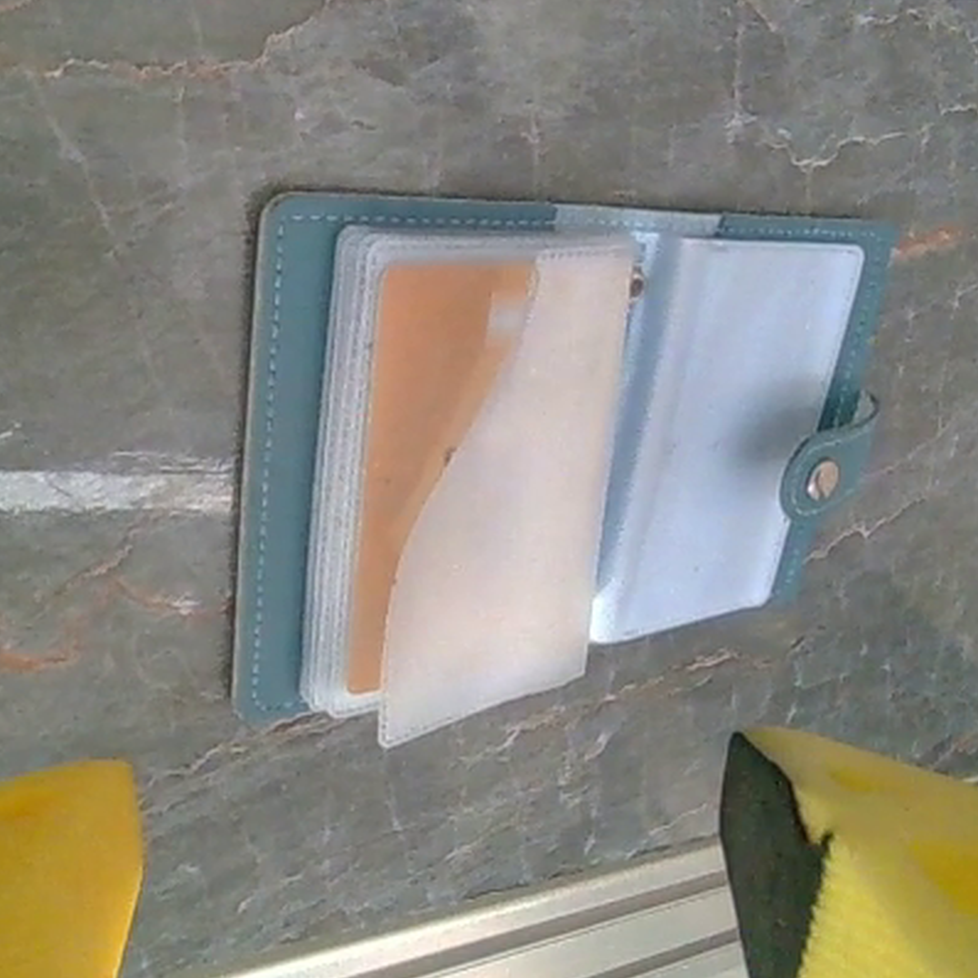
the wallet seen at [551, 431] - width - 10 centimetres
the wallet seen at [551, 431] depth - 19 centimetres
